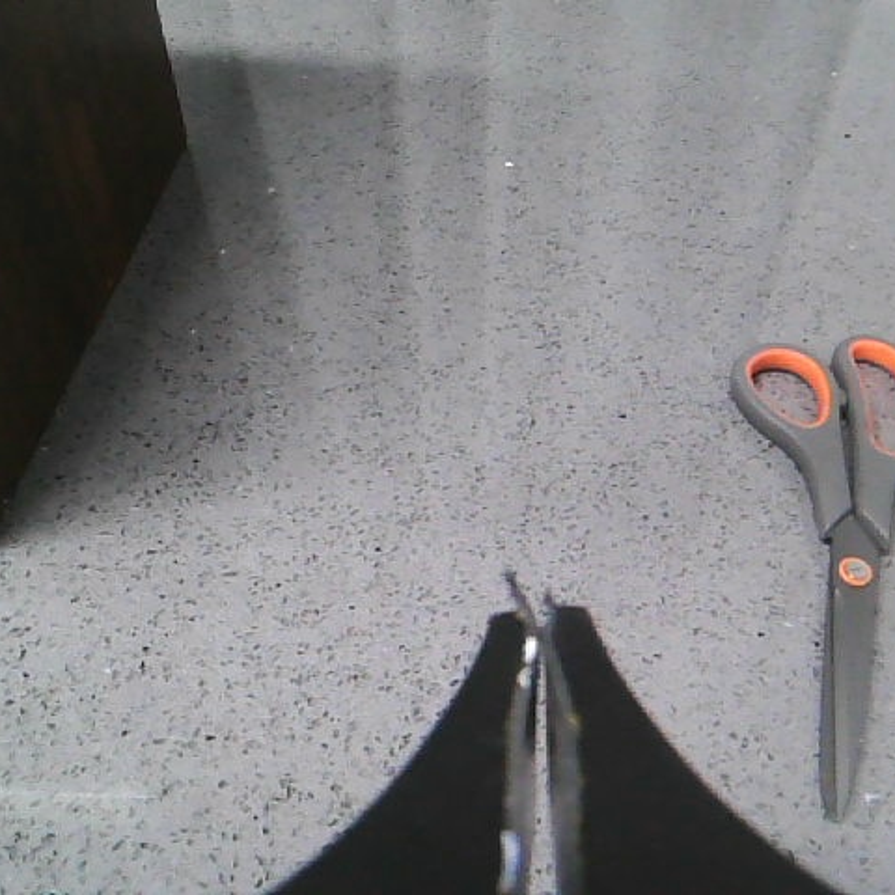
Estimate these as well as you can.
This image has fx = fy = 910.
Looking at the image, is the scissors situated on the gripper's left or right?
right
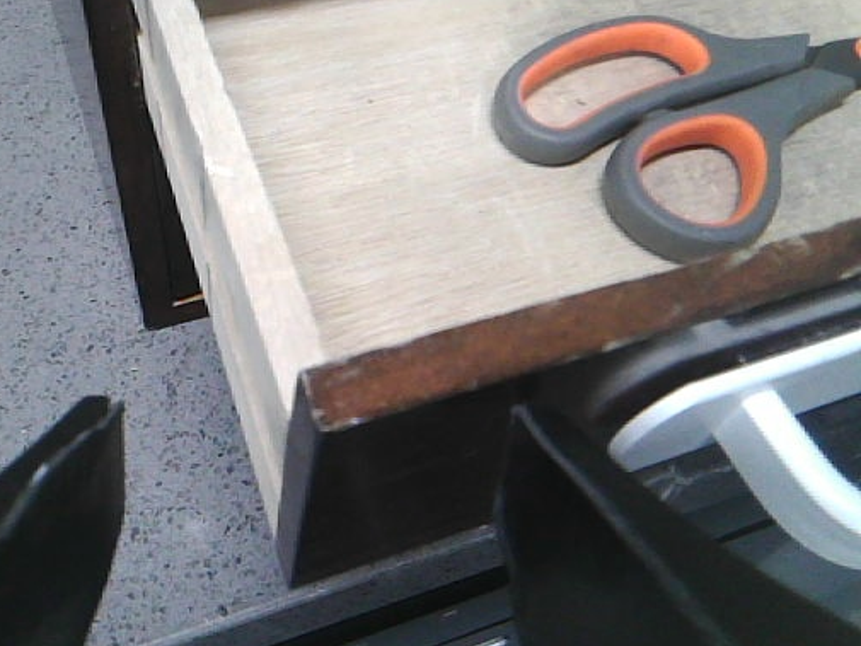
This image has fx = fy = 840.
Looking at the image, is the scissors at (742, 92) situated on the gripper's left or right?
right
